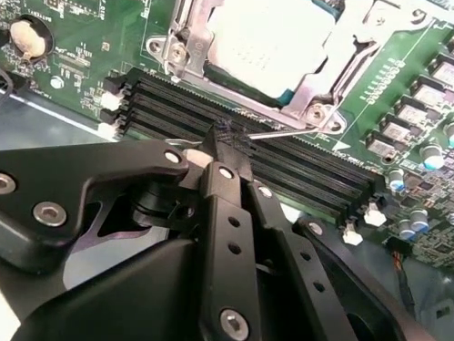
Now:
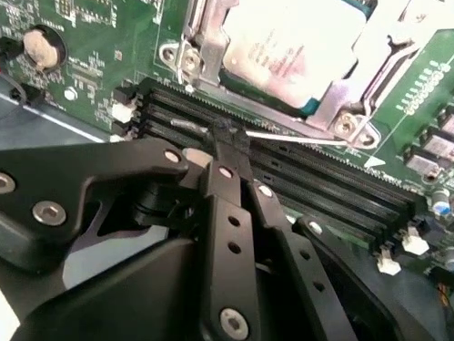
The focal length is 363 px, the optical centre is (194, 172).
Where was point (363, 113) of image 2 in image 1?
[332, 103]
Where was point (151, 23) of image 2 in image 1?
[139, 17]
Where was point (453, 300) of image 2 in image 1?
[405, 265]
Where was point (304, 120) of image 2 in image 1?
[280, 109]
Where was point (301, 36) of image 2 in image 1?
[279, 34]
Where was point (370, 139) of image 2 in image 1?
[337, 125]
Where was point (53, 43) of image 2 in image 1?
[40, 33]
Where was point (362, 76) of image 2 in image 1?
[331, 70]
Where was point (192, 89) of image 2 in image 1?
[177, 80]
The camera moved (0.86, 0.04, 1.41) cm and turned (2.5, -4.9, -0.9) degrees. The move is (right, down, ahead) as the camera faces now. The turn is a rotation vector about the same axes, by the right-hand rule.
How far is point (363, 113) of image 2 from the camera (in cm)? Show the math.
In image 1: (332, 103)
Lens distortion: small
Without the rotation = (332, 103) rotated by (-2.5, 4.9, 0.9) degrees = (369, 120)
Shift in y = 120 - 113 = 7 px, too small to triangulate
Depth by eye ≈ 14.2 cm
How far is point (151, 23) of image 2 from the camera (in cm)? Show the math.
In image 1: (139, 17)
Lens distortion: small
Without the rotation = (139, 17) rotated by (-2.5, 4.9, 0.9) degrees = (173, 36)
Shift in x = 173 - 151 = 22 px
Pixels from centre = 173 - 194 = -21 px
Depth = (focal length * move right - pixels from centre * move ahead) / shift = (363 * 0.86 - (-21) * 1.41) / 22 = (312.18 - (-29.61)) / 22 = 341.79 / 22 = 15.5 cm
